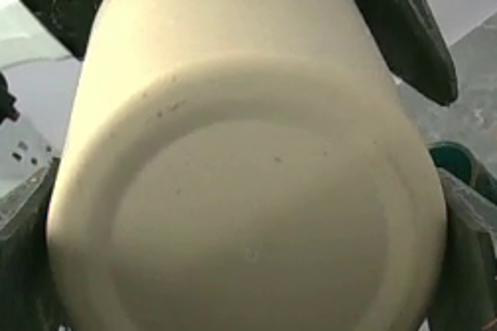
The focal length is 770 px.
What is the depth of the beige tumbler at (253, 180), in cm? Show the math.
Real size ≈ 5.8 cm
Edges: (68, 136), (444, 226)
Size in the image = √((444 - 68)² + (226 - 136)²) = 387 px
Depth = focal length × real size / size in the image = 770 × 5.8 / 387 = 11.5 cm
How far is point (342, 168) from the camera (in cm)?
11.3
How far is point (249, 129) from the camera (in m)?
0.11
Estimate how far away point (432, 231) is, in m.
0.12
